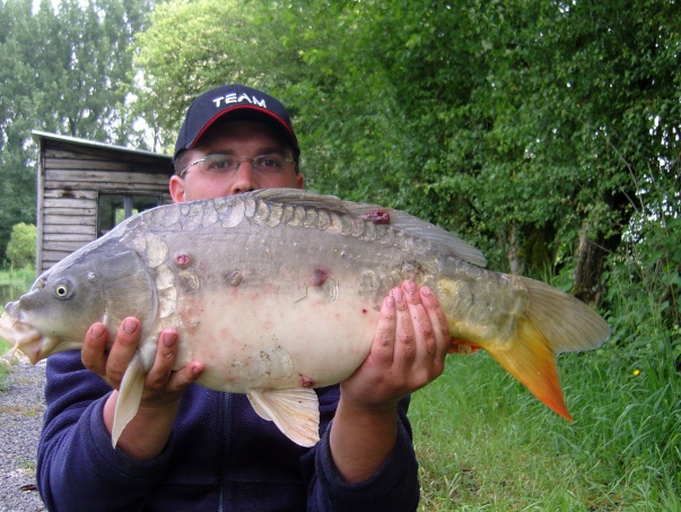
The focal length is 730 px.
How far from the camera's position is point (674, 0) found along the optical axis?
3.42 meters

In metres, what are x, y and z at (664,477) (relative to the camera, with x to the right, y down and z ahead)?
(1.09, 0.75, 2.48)

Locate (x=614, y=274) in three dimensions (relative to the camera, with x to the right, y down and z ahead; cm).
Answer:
(125, 8, 339)

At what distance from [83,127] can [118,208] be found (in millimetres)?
22589

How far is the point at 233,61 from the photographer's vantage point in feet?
51.4

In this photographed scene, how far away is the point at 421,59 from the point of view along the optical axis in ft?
19.2

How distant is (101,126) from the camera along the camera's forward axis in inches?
1256

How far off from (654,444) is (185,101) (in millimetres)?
16714

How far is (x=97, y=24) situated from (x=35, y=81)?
4.24 m

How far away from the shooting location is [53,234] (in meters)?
10.2

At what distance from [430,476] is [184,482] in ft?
5.72

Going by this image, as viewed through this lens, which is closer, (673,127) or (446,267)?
(446,267)

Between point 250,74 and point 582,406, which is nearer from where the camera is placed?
point 582,406

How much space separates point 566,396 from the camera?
3223 millimetres

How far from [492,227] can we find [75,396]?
3.98 metres

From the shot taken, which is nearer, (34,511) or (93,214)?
(34,511)

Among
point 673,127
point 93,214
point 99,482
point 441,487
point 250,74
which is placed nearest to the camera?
point 99,482

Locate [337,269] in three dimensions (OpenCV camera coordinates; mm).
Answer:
(-6, 23, 1199)

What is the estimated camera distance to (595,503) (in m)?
2.47

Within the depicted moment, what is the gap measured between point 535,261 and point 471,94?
4.23ft

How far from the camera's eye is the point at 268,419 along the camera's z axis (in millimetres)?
1327

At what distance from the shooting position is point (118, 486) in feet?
4.01

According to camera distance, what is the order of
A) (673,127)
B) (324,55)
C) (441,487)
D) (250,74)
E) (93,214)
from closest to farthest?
(441,487)
(673,127)
(324,55)
(93,214)
(250,74)
